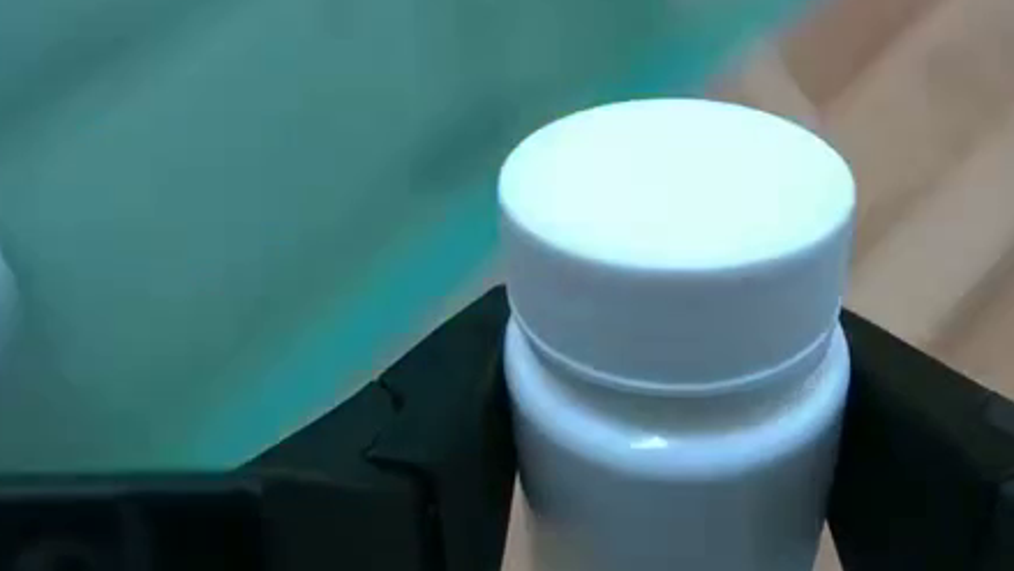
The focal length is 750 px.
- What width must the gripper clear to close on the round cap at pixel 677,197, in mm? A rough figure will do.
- Something like 33 millimeters.
